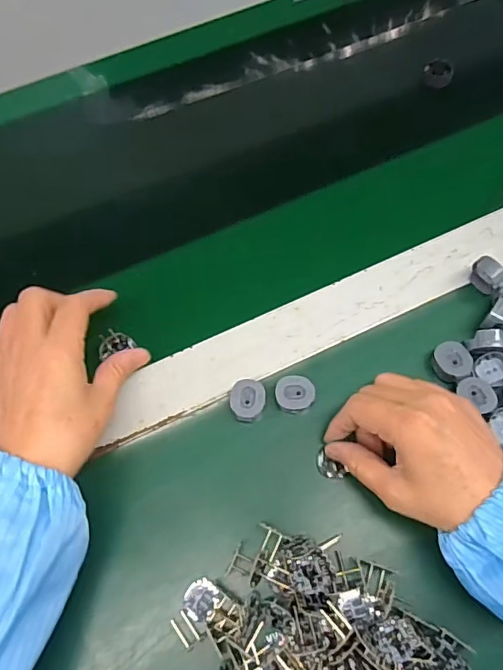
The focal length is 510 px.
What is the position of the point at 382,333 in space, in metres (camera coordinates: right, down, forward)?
(0.103, -0.001, 0.399)

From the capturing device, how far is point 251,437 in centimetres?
36.9

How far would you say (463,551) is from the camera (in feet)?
0.937

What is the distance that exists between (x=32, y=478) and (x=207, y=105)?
695 millimetres

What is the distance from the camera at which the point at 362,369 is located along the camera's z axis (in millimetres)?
387

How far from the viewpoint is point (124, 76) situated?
25.54 inches

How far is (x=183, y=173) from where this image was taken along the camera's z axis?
86.1 centimetres

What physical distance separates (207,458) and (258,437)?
0.040 m

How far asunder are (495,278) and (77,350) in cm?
31.1

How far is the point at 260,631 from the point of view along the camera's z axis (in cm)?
32.0

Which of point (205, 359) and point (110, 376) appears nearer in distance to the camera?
point (110, 376)

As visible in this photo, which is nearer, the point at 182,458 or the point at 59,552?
the point at 59,552

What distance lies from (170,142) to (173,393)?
572mm

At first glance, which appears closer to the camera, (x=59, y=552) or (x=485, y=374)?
(x=59, y=552)

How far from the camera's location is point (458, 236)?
1.421ft

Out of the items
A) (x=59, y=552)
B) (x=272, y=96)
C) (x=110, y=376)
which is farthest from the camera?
(x=272, y=96)

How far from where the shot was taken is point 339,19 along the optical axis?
711mm

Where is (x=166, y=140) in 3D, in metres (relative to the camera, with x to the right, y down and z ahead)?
(-0.137, -0.314, 0.820)

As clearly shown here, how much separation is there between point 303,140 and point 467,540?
776 millimetres

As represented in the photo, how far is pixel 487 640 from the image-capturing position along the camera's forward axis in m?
0.314

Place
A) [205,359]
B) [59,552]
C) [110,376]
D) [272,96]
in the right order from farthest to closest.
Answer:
[272,96] → [205,359] → [110,376] → [59,552]

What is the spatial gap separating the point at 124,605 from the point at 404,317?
29.0 cm

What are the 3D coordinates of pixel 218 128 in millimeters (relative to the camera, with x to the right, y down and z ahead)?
(-55, -342, 839)
